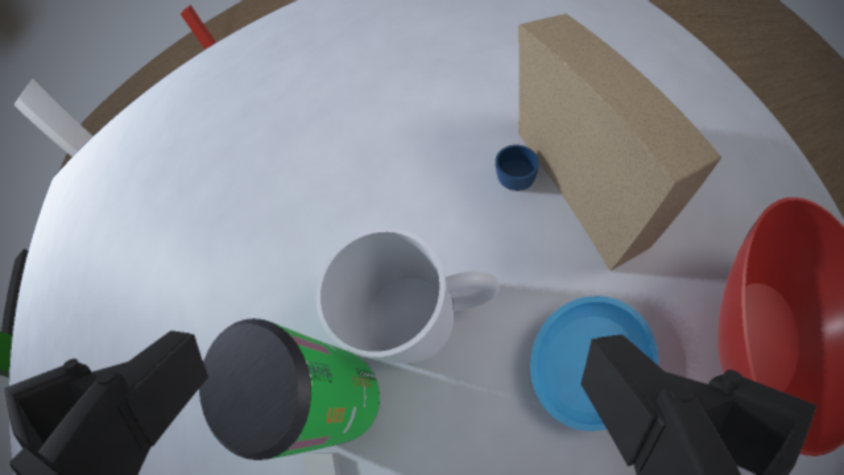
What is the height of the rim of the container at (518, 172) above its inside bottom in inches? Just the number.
0.7
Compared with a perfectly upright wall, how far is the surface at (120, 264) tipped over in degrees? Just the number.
90
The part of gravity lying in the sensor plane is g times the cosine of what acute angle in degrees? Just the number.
62
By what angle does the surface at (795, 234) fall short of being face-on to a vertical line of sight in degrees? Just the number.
67
